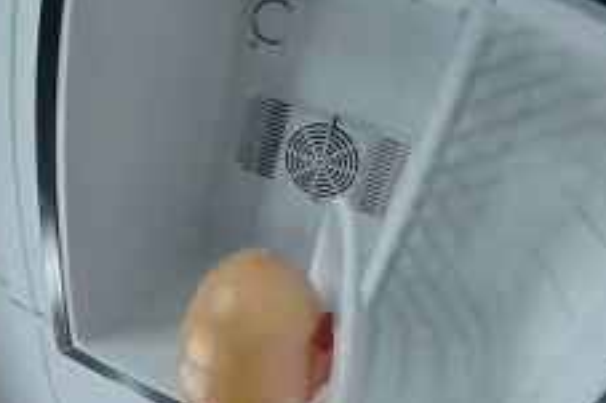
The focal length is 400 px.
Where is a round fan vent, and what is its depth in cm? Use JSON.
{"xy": [321, 158], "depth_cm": 43.2}
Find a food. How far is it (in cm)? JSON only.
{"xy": [254, 334], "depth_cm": 15.4}
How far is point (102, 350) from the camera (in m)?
0.35
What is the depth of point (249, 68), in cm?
40.6
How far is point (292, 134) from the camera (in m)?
0.43
